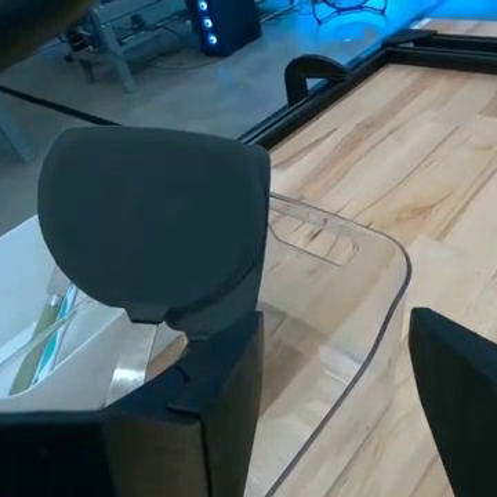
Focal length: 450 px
Operator: How far to go forward till I'm level with the black spatula seen at (153, 222), in centimeters? A rough figure will do.
Robot: 15 centimetres
Operator: Does reaching the black spatula seen at (153, 222) mean moving the hand left or right?
Robot: left
